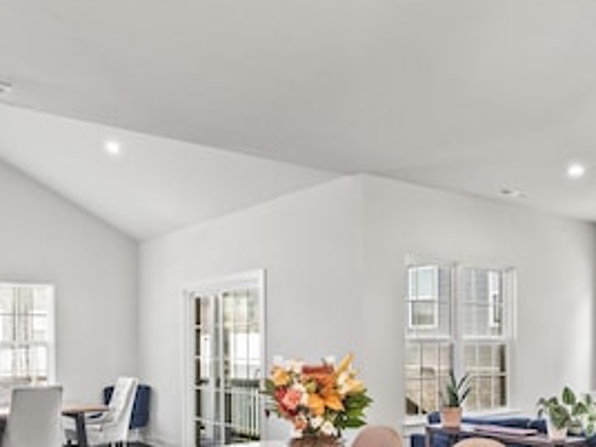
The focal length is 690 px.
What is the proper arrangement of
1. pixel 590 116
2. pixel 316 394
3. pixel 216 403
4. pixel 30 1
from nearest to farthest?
pixel 316 394 < pixel 30 1 < pixel 590 116 < pixel 216 403

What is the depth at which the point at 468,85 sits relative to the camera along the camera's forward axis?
3836 millimetres

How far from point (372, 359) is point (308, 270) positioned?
1.08 metres

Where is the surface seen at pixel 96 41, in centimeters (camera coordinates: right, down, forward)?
(-89, -80, 339)

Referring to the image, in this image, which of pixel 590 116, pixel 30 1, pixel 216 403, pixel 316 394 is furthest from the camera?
pixel 216 403

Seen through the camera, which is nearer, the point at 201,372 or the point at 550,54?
the point at 550,54

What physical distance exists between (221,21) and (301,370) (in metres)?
1.68

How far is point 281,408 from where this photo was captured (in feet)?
7.02

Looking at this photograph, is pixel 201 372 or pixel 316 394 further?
pixel 201 372

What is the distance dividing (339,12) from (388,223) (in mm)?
2985

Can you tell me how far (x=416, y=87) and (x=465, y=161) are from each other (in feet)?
5.17

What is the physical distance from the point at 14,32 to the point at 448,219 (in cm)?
402

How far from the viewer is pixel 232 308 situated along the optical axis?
7551 mm

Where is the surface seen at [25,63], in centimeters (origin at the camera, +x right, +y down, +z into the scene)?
(-130, -75, 365)

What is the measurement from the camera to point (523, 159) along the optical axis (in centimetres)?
522

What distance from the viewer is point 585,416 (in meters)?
4.23

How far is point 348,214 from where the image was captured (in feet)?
19.0

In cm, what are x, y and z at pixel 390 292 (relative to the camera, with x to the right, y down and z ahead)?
(78, 58, 571)

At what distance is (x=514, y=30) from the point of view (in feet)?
10.4

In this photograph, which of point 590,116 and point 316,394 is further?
point 590,116

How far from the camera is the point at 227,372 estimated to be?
24.9 ft

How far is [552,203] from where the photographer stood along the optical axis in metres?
6.73

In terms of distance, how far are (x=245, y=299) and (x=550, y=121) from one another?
3.88 meters
